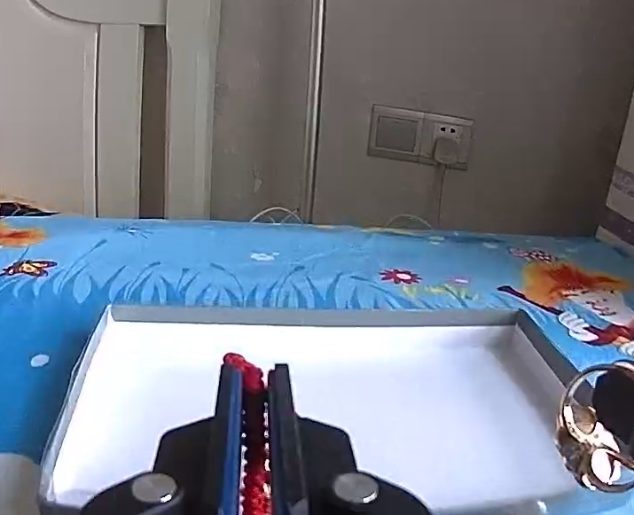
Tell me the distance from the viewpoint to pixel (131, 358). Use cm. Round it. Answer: About 32 centimeters from the camera.
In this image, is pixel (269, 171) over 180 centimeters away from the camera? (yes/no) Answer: no
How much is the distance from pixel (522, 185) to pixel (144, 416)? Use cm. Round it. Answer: roughly 82 centimeters
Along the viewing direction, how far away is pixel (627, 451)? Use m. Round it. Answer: The camera is 0.12 meters from pixel (627, 451).
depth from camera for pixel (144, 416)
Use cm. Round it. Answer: Its depth is about 28 centimeters.
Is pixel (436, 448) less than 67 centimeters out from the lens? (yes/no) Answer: yes
